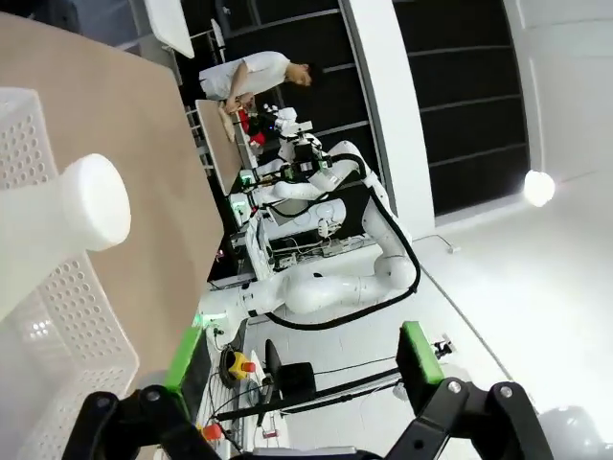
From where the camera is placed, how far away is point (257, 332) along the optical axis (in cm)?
428.3

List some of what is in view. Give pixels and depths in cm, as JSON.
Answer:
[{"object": "white cap", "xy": [92, 200], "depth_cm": 15.4}]

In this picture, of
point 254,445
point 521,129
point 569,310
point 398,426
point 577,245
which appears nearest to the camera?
point 254,445

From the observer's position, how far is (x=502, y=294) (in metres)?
3.647

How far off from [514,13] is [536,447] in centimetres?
625.7

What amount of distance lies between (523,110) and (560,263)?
273.8 centimetres

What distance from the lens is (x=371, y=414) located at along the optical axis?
282.8cm

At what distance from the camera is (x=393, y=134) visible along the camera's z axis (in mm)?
4545

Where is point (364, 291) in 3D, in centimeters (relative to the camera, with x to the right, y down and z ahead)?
(19.1, 18.0, 109.3)

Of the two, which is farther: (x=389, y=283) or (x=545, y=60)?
(x=545, y=60)

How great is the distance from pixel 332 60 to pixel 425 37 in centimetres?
141.5

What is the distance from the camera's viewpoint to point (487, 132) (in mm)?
4883

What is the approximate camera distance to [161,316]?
0.542m

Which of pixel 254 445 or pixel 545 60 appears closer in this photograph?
pixel 254 445

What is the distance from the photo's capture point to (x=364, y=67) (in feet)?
13.946

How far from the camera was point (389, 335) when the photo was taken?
3.670 m

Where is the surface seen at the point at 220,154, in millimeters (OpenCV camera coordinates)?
(-530, -511, 2107)

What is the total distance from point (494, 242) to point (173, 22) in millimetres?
4840
